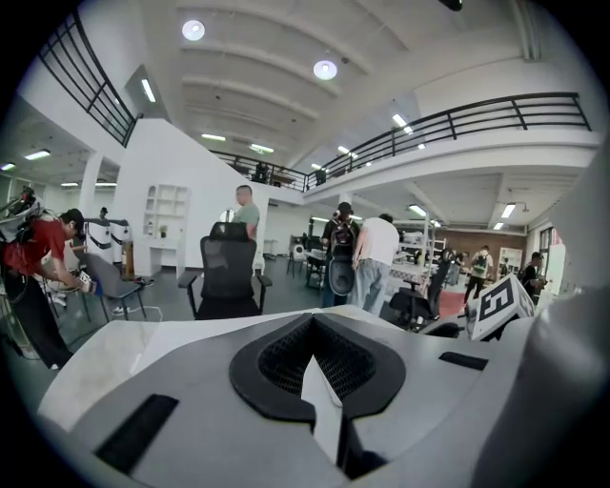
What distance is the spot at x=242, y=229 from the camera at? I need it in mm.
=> 1252 mm
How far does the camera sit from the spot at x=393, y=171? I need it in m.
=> 2.410 m
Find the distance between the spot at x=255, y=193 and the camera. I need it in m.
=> 3.401 m
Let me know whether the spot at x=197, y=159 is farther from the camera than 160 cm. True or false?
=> true
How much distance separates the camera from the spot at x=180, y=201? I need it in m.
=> 2.501 m
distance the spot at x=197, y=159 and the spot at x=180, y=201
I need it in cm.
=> 104.5 cm
